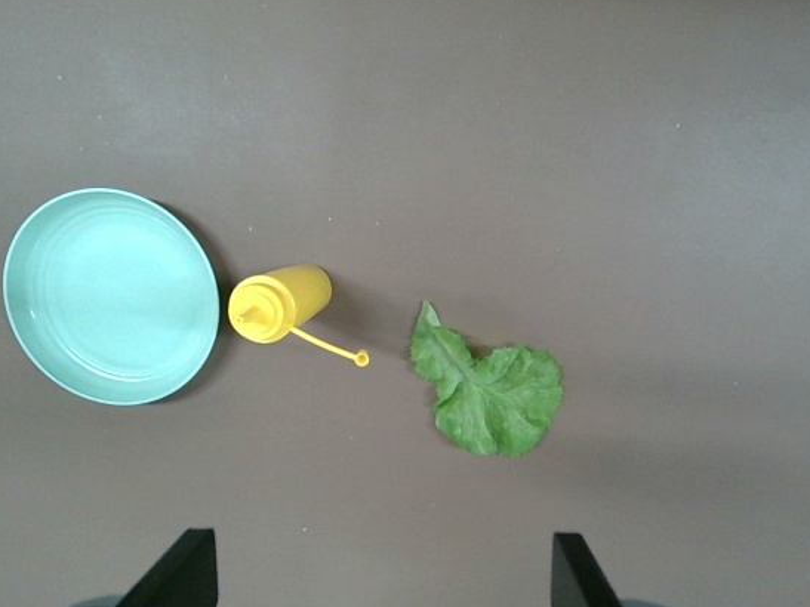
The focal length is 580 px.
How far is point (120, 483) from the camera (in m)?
0.581
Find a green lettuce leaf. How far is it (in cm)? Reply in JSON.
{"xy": [498, 404], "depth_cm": 54.1}
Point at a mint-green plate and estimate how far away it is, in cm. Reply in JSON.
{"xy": [108, 283], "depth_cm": 53.4}
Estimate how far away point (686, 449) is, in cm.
55.6
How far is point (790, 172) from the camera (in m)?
0.502
